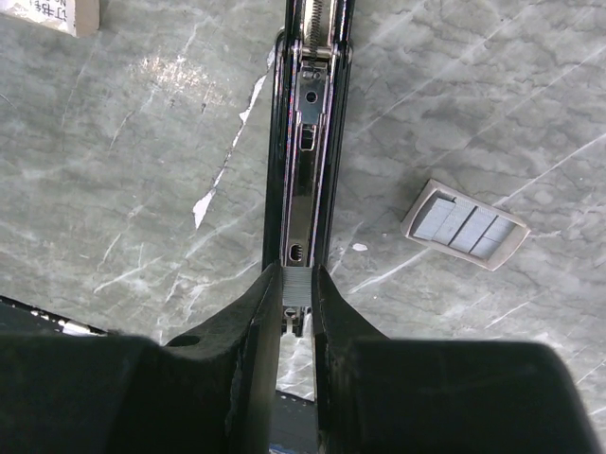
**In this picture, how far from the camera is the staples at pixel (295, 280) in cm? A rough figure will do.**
15

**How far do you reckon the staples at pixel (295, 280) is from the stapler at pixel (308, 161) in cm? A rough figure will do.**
5

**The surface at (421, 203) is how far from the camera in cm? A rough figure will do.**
18

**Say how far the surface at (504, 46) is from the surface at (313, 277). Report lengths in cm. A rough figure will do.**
13

